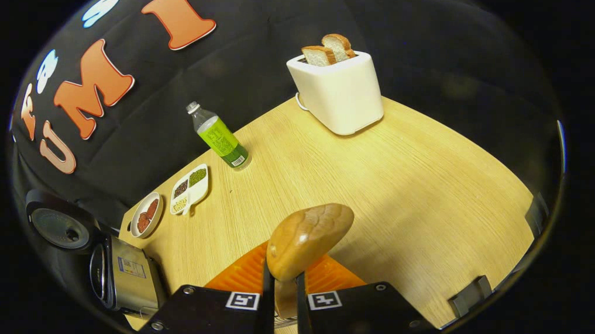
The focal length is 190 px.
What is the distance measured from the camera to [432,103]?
0.539 metres

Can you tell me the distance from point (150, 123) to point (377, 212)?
0.698m

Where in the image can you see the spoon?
(309, 237)

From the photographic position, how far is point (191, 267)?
0.930 feet

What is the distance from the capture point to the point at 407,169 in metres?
0.260

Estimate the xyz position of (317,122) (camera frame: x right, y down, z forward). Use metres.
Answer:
(0.050, -0.122, 0.444)

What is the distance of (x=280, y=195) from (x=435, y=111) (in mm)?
683

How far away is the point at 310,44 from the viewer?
51.2 centimetres

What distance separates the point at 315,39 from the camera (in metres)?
0.504

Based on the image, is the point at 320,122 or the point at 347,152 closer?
the point at 347,152

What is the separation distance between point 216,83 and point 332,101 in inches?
16.12

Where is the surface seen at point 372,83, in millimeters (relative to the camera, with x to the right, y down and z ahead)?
(135, -164, 281)

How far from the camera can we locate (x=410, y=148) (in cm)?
28.1

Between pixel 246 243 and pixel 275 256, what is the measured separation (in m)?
0.228

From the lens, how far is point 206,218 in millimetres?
371

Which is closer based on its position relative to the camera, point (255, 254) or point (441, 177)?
point (255, 254)

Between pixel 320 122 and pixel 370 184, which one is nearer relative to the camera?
pixel 370 184

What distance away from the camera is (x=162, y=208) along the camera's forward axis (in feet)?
1.517
